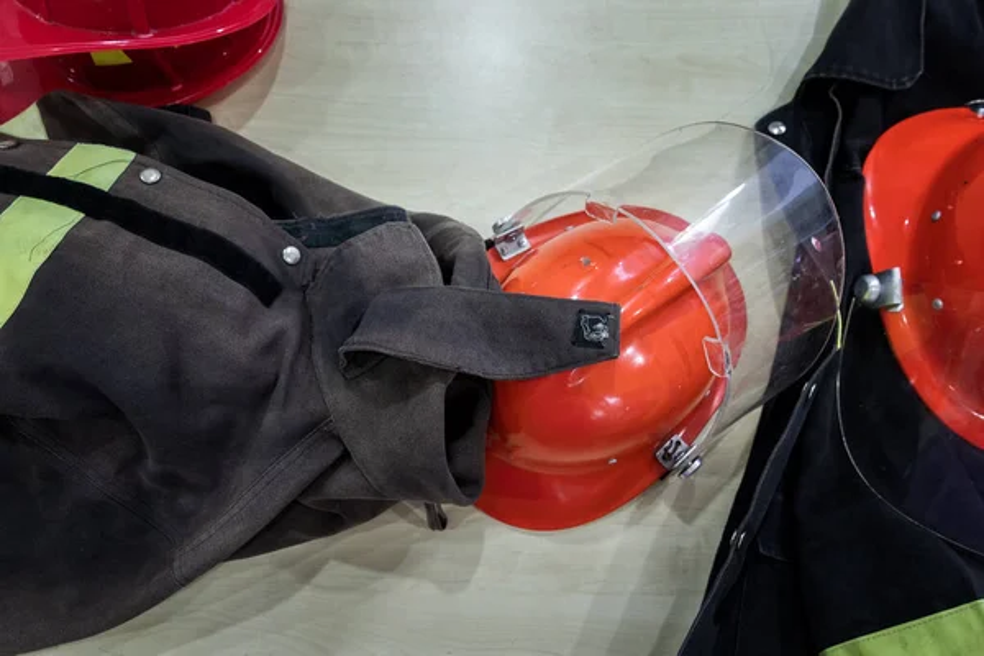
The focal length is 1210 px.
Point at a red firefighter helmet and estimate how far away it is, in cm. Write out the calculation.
Position in the image: (681, 323)
Opposite edges: (510, 523), (786, 150)
Size in pixels = sqrt((786 - 510)^2 + (523 - 150)^2) = 464 px
Physical size ≈ 37.0 cm
Depth = focal length * physical size / size in pixels = 1210 * 37.0 / 464 = 96.5 cm
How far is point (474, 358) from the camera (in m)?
0.840
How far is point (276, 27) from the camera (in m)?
1.135
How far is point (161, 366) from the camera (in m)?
0.866
